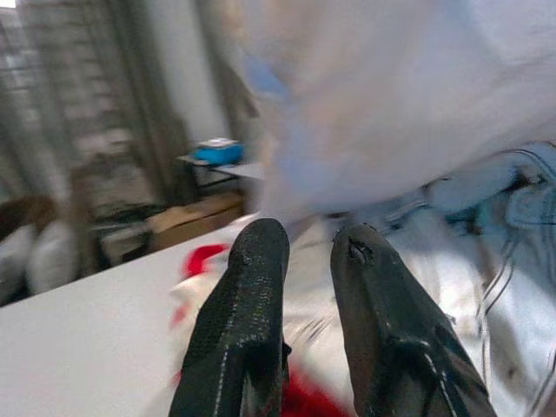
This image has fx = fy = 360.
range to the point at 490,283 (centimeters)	23.4
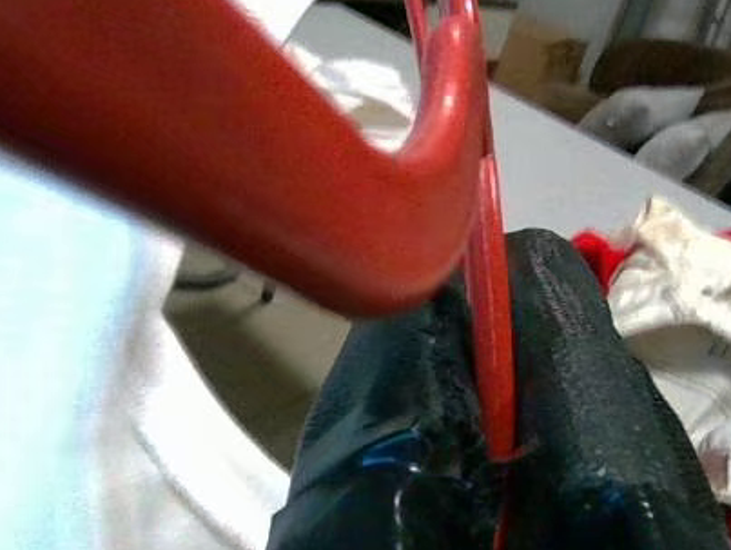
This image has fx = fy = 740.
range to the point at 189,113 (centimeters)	6.0
